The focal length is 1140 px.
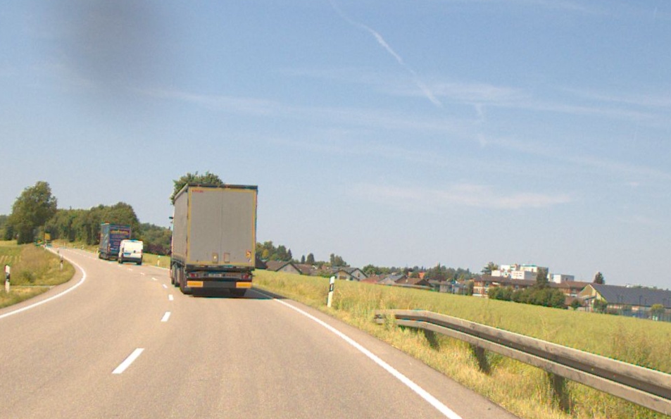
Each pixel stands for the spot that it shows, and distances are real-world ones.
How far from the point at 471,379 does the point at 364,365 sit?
2348mm

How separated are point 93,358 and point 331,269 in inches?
773

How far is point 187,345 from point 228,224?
67.9 ft

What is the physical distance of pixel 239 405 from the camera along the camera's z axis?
11.9 metres

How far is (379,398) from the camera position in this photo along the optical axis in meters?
12.7

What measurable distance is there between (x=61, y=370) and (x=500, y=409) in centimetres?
642

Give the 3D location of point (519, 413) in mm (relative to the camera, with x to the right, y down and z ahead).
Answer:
(1908, 2017, 11740)

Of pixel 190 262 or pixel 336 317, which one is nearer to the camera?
pixel 336 317

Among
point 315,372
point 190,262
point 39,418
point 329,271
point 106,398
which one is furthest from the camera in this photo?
point 190,262

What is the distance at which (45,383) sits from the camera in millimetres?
13714

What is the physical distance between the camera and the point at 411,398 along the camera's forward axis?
12.5 metres

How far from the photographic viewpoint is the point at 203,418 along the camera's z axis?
10.8 m

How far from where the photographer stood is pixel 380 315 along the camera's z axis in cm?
2382

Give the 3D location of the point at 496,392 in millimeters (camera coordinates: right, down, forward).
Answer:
(1860, 2022, 13139)

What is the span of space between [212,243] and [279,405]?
28630 millimetres

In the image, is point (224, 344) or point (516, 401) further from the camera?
point (224, 344)

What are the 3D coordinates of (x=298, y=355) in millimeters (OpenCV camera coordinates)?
(-602, 2249, 18224)

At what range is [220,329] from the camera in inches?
956

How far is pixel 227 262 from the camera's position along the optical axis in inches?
1596

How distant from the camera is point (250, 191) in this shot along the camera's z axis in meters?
40.6

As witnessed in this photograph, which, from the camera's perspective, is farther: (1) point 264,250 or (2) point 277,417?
(1) point 264,250

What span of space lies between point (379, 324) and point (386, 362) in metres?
8.29

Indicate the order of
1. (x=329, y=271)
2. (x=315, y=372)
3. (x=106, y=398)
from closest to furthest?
(x=106, y=398) < (x=315, y=372) < (x=329, y=271)
